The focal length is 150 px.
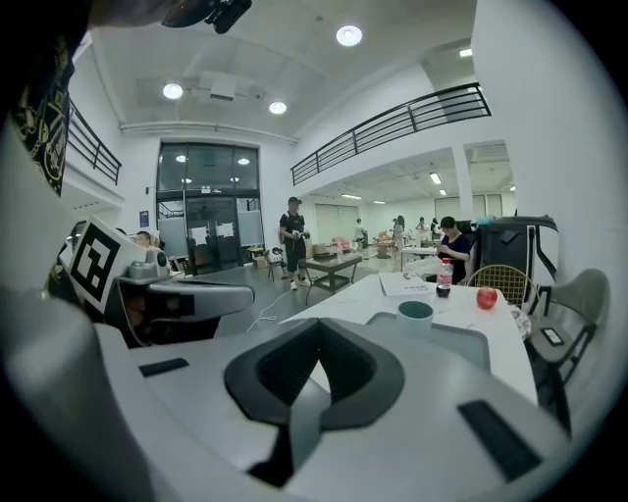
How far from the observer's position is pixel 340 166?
3774 millimetres

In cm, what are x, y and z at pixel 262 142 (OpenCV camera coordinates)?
(-218.2, -406.9, 486.2)

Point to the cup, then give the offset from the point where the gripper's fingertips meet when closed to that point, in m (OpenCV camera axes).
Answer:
[415,312], offset (0.235, 0.101, 0.191)

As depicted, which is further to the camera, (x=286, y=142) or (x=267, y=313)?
(x=286, y=142)

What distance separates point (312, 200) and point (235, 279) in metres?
4.316

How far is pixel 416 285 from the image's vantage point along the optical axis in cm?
53.9

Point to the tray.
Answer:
(465, 341)

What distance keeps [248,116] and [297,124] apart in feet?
5.793

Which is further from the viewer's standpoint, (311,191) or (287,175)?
(287,175)

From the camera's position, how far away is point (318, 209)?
258.10 inches

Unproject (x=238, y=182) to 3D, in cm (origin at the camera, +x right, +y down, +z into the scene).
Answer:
(-289.5, -234.2, 476.5)

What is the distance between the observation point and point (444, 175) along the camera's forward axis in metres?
3.144

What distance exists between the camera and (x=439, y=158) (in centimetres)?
229.3

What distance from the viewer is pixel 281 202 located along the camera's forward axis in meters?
5.632

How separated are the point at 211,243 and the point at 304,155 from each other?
182.26 inches

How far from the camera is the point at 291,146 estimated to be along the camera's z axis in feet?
18.574

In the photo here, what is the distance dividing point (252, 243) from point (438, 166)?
6.175m

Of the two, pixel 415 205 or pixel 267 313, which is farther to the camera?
pixel 415 205

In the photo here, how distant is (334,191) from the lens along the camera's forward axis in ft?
17.927
